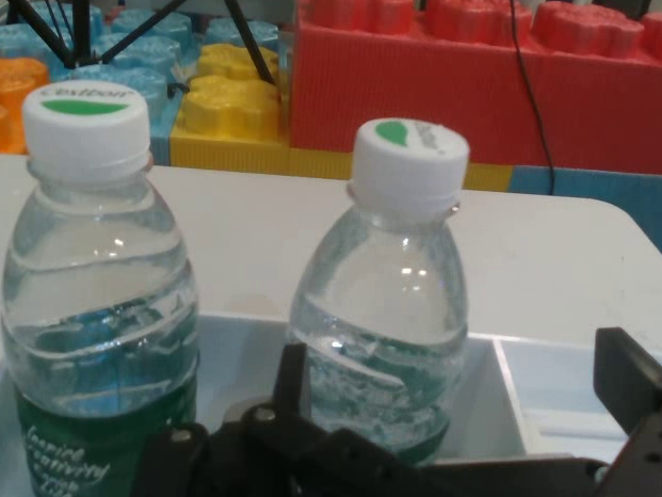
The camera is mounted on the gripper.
<question>is the point at [146, 147] more distant from the lens than the point at [604, 443]
A. Yes
B. No</question>
<answer>B</answer>
<question>camera to the point at [530, 34] distance pls
A. 179 cm
B. 84 cm</question>
<answer>B</answer>
<question>How far from the camera would you say the point at [325, 342] is?
A. 10 cm
B. 19 cm</question>
<answer>B</answer>
<question>Tell me how far into the scene the point at [504, 436] sits, measured from the camera.
A. 12 cm
B. 26 cm</question>
<answer>B</answer>
<question>What's the depth to the point at [392, 259]?
A. 18 cm
B. 37 cm
C. 77 cm</question>
<answer>A</answer>
